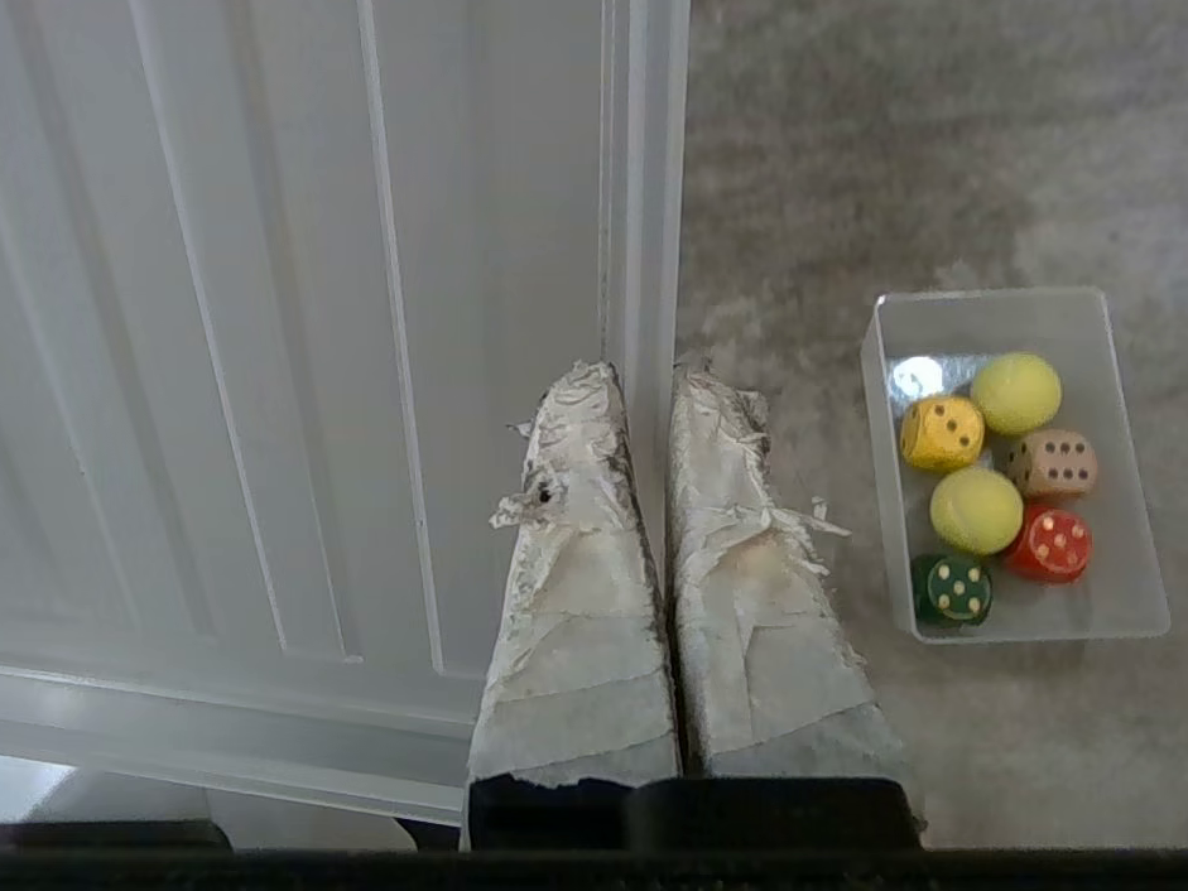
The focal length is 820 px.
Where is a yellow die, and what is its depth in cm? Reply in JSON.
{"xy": [941, 434], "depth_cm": 62.9}
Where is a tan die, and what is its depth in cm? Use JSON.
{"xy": [1053, 461], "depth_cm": 61.9}
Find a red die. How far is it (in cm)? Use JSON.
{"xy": [1049, 543], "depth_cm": 60.7}
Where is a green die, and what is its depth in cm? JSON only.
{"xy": [951, 590], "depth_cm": 60.1}
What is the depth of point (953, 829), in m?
0.61
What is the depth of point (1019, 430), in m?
0.64
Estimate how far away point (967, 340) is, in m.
0.64
